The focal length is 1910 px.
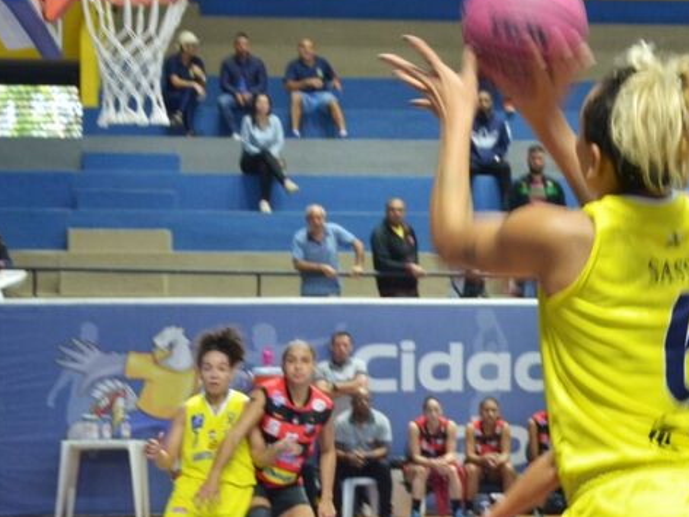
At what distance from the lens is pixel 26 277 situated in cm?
1946

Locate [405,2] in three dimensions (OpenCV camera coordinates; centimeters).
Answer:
(82, -344, 2557)

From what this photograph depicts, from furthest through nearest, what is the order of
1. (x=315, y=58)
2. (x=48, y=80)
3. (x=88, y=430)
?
(x=48, y=80)
(x=315, y=58)
(x=88, y=430)

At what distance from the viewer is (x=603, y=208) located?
3717 mm

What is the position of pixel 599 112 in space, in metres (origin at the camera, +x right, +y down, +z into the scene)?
(0.50, -0.28, 3.71)

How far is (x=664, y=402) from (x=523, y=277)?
370 mm

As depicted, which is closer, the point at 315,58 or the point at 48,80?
the point at 315,58

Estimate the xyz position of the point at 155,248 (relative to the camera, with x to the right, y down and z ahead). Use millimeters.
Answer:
(-1981, -107, 20011)

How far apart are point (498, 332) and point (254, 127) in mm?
3753

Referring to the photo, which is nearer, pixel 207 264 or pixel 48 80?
pixel 207 264

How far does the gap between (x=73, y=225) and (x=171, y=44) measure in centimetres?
450

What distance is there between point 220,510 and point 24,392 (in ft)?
29.2

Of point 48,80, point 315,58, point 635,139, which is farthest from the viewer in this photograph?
point 48,80

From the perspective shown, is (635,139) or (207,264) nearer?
(635,139)

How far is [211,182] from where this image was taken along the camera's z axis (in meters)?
20.7

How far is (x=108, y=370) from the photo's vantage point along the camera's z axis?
1805cm

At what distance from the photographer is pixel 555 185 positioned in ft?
61.9

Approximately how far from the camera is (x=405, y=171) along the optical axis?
70.4 ft

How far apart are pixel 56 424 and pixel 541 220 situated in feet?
48.6

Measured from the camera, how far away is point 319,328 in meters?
18.1

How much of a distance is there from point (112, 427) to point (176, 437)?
8421 millimetres

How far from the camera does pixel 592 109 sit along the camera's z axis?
372 centimetres

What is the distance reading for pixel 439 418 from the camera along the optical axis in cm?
1723
